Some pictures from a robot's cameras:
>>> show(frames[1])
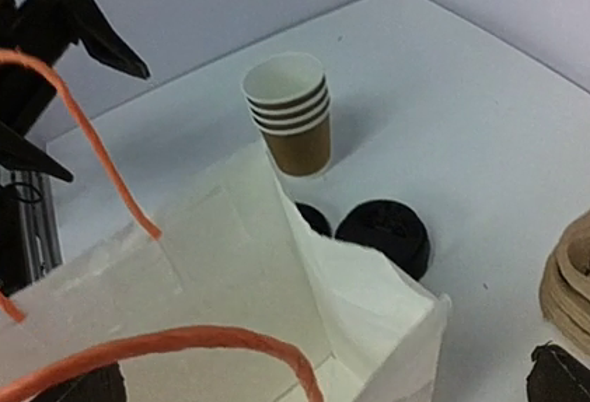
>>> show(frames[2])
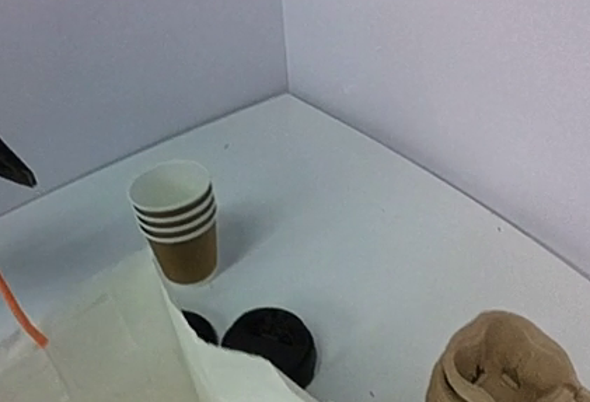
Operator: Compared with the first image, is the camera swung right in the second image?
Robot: yes
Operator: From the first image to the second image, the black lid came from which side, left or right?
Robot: right
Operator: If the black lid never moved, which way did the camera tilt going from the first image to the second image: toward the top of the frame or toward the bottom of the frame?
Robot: toward the top of the frame
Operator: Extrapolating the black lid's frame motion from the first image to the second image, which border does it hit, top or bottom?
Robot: bottom
